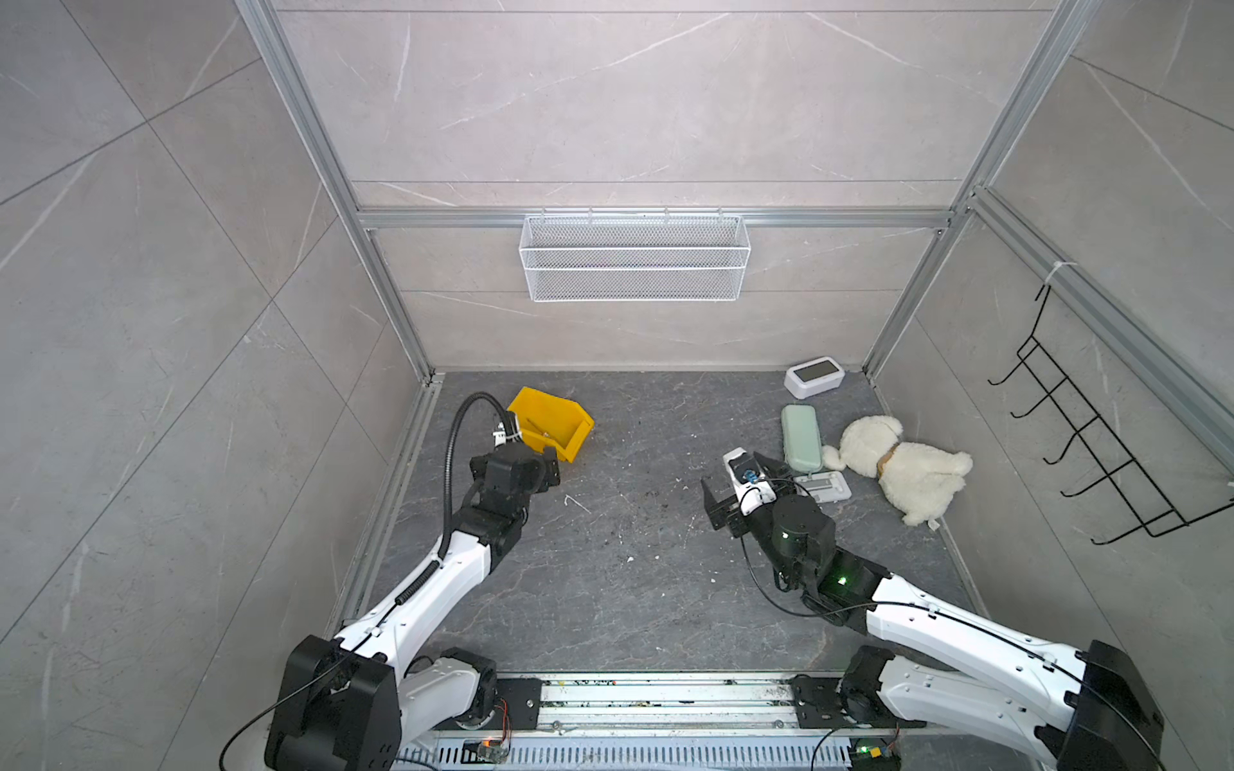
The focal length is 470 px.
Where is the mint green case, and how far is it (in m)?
(802, 435), 1.062 m
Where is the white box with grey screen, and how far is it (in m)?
(811, 377), 1.145 m
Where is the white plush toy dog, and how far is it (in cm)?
(920, 480), 91.9 cm
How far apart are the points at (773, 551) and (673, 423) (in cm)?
53.2
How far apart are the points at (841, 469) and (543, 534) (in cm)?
65.3
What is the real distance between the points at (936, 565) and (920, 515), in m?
0.097
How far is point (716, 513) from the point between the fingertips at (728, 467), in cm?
9.9
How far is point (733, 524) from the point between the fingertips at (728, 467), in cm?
11.0
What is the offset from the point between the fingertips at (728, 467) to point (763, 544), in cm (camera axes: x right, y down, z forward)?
2.4, 9.4, -11.4
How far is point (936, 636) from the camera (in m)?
0.496
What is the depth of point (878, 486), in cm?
99.5
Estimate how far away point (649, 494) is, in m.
0.998
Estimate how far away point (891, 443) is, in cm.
97.1
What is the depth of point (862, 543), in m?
0.937
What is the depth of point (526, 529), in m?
0.952
